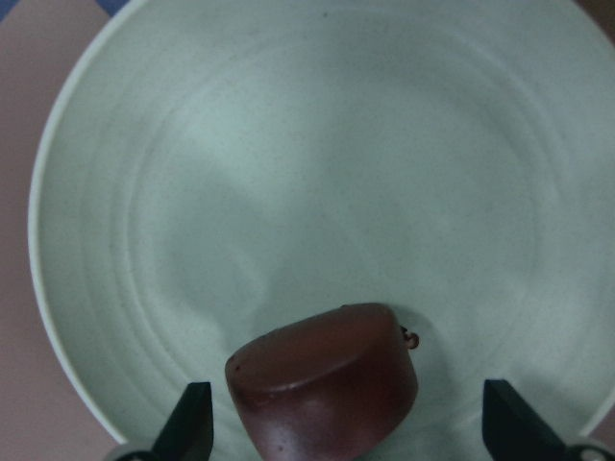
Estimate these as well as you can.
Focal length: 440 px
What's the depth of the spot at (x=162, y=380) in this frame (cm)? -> about 16.8 cm
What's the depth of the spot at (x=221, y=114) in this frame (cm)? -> about 15.1 cm
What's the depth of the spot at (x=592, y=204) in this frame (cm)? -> about 14.3 cm
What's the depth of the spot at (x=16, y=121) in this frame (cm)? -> about 15.9 cm
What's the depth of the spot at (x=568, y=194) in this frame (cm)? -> about 14.6 cm
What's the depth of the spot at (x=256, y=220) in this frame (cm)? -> about 16.0 cm
